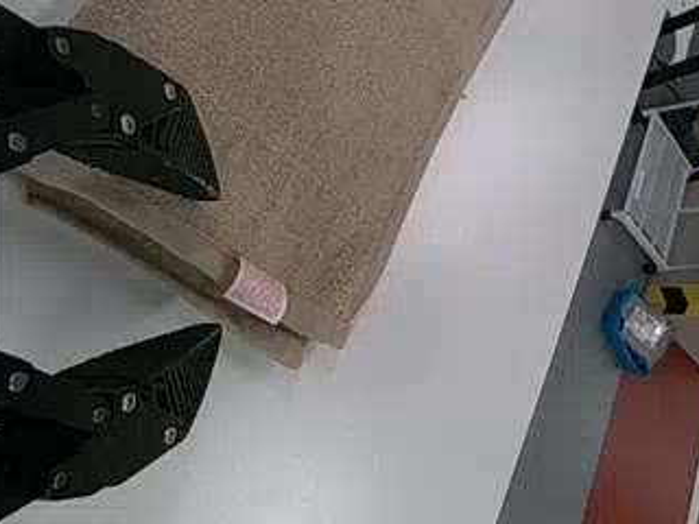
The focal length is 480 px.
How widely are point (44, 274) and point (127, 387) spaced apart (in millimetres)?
85

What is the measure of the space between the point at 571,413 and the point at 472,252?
1605mm

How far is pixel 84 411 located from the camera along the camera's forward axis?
12.1 cm

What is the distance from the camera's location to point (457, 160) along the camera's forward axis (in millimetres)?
300

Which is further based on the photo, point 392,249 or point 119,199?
point 392,249

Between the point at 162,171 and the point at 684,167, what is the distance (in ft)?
8.092

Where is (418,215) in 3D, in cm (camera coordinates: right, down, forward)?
(4.2, -2.8, 28.2)

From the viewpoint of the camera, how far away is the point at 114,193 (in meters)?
0.187

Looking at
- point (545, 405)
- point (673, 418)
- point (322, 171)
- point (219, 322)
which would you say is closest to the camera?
point (219, 322)

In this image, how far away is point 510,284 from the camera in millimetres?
319

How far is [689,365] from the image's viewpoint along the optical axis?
6.977 ft

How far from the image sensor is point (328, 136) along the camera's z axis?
0.248m

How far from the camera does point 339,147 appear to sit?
0.821 ft

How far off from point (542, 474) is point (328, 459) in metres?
1.574

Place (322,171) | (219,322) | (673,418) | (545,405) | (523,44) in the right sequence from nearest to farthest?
(219,322)
(322,171)
(523,44)
(545,405)
(673,418)

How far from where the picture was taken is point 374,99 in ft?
0.862

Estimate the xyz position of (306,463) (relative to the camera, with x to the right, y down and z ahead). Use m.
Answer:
(-0.021, 0.101, 0.240)

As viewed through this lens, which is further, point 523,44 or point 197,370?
point 523,44

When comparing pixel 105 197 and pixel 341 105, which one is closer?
pixel 105 197

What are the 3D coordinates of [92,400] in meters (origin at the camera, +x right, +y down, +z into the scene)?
(-0.064, 0.035, 0.123)

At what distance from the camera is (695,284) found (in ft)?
5.792

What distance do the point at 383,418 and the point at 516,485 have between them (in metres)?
1.458

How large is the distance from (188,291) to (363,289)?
0.292ft
